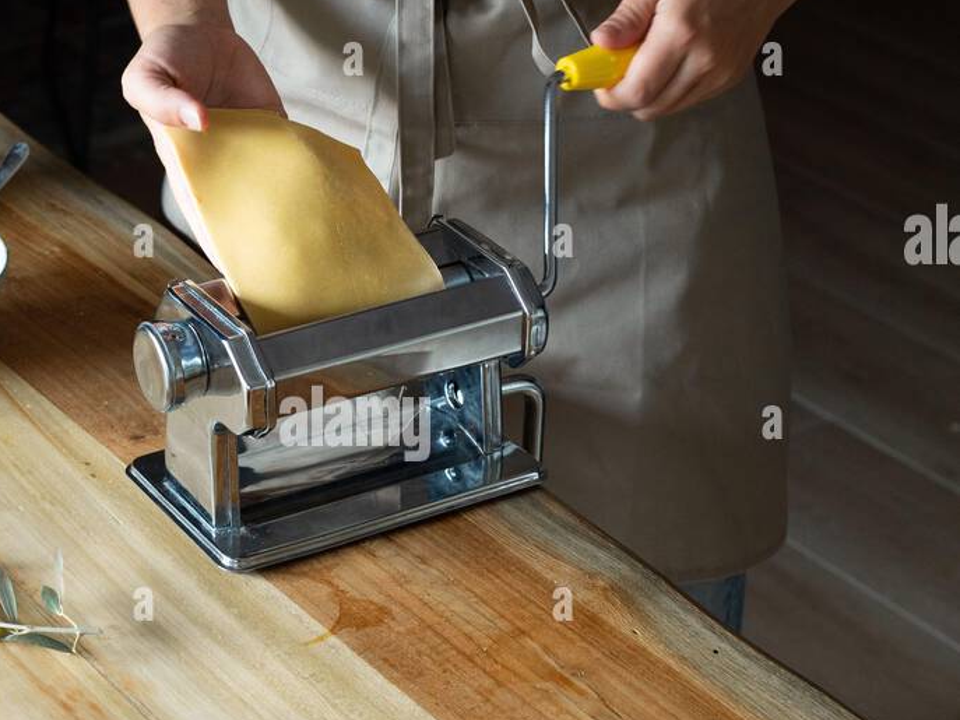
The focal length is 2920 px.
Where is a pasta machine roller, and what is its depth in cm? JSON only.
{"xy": [351, 400], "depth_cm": 141.4}
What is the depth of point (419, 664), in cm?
134.5
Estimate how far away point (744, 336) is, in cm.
171.8
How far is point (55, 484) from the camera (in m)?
1.46
